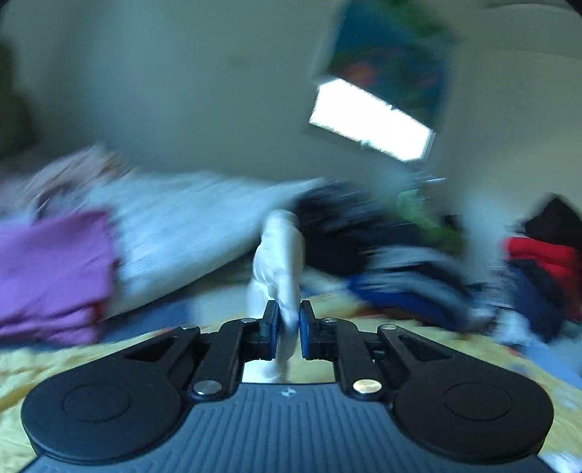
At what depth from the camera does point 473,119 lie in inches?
81.32

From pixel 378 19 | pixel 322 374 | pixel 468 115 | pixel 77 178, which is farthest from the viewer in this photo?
pixel 468 115

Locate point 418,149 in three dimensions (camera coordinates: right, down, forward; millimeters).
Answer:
(1116, -792, 2051)

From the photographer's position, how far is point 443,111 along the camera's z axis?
6.365 feet

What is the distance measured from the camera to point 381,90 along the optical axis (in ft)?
5.480

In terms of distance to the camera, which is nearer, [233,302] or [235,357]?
[235,357]

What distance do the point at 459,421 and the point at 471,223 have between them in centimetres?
262.2

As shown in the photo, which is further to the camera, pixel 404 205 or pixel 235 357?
pixel 404 205

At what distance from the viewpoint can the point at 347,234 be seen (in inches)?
26.85

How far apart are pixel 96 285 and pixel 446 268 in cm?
64.2

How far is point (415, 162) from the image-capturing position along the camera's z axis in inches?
81.34

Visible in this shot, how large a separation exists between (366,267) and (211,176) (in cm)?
59.2

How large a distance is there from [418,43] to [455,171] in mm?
1307

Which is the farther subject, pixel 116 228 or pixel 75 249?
pixel 116 228

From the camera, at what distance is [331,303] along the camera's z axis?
51.2 centimetres

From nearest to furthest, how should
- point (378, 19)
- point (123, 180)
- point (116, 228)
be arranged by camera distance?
1. point (116, 228)
2. point (123, 180)
3. point (378, 19)

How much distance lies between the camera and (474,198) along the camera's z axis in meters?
2.068

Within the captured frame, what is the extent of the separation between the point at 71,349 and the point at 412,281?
0.579 m

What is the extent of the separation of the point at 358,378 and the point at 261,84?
167.0 centimetres

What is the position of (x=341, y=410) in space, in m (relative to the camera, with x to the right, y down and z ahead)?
(0.012, 0.037, 0.051)

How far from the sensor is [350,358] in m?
0.072

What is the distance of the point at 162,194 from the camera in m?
0.655

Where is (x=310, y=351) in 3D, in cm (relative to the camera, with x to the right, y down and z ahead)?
(0.8, 4.1, 9.6)
